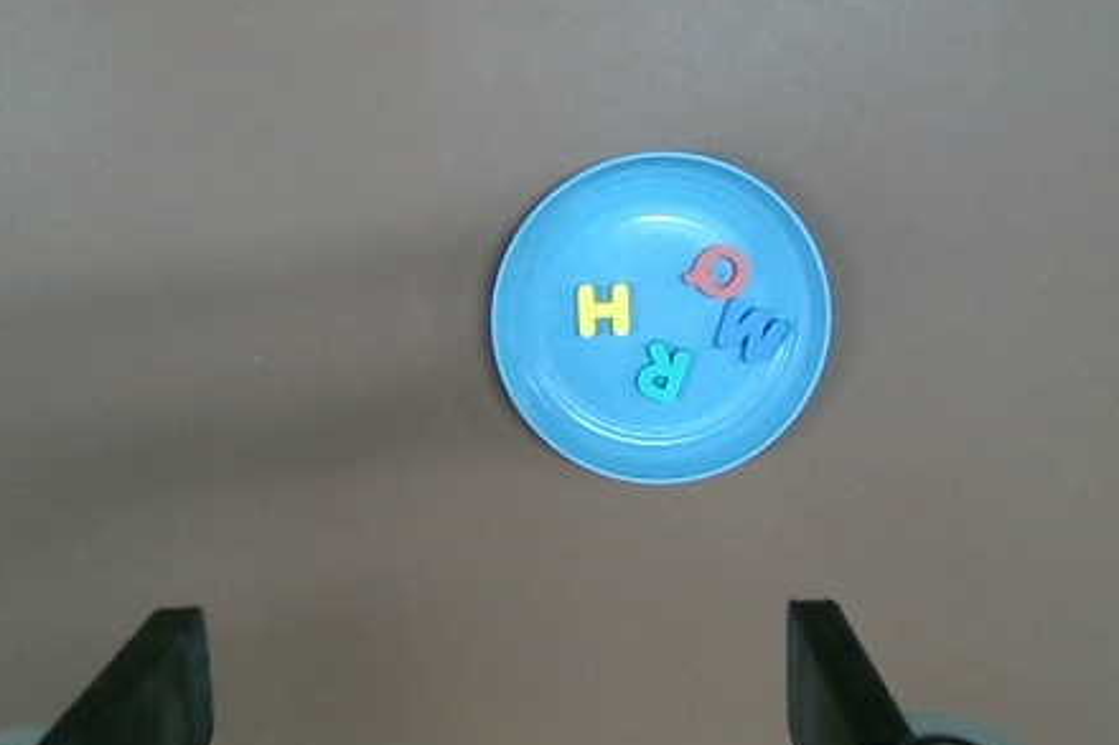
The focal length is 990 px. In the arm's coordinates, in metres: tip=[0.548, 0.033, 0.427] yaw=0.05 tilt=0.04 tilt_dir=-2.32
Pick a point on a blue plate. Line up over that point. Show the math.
Blue plate: pixel (570, 408)
Spot straight below the gripper: (559, 257)
Gap right in the picture ≈ 0.005 m
Gap up in the picture ≈ -0.091 m
Picture right, in the arm's axes = (cos(yaw), sin(yaw)) = (cos(0.05), sin(0.05)) = (0.999, 0.050)
Picture up, in the arm's axes = (-sin(yaw), cos(yaw)) = (-0.050, 0.999)
Move = gap right · picture right + gap up · picture up = 0.005 · (0.999, 0.050) + (-0.091) · (-0.050, 0.999) = (0.010, -0.091) m
Goal = tip + move = (0.548, 0.033) + (0.010, -0.091) = (0.558, -0.058) m
Length of the move = √(0.010² + (-0.091)²) = 0.092 m
Lined up before the move (within 0.02 m)? 0.092 ≥ 0.02, so no
